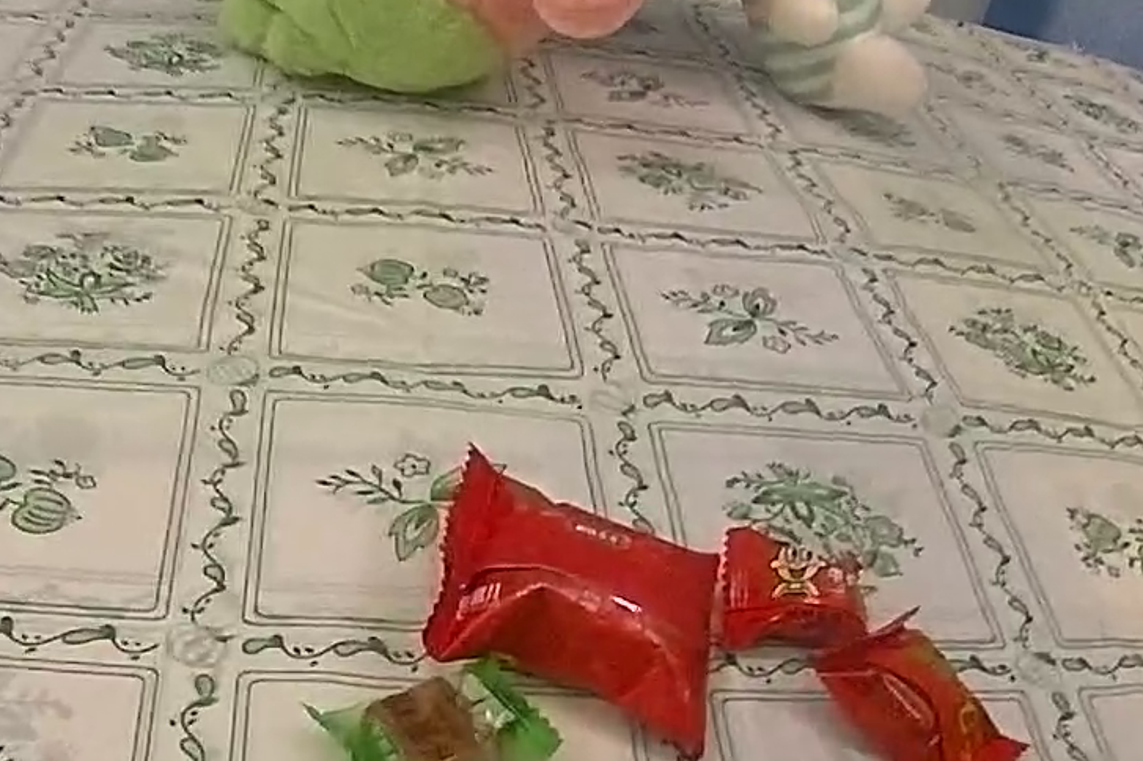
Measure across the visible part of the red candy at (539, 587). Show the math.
Real size ≈ 5.9 cm
Endpoints: (442, 550), (709, 651)
Size in the image = √((709 - 442)² + (651 - 550)²) = 285 px
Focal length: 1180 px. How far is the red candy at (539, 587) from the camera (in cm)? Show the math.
Depth = focal length × real size / size in the image = 1180 × 5.9 / 285 = 24.4 cm
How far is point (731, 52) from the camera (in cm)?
51.5
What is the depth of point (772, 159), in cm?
43.3
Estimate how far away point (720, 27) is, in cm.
53.9
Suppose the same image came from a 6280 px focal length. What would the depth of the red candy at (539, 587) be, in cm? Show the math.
Depth = focal length × real size / size in the image = 6280 × 5.9 / 285 = 130.0 cm
